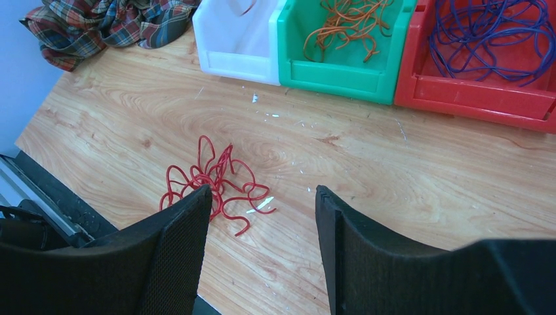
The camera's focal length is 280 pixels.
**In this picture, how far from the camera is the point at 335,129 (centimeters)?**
Roughly 29.8 centimeters.

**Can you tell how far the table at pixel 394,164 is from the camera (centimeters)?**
Roughly 26.2 centimeters.

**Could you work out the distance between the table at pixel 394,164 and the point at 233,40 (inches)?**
Roughly 10.6 inches.

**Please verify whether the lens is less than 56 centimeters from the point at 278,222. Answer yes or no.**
Yes.

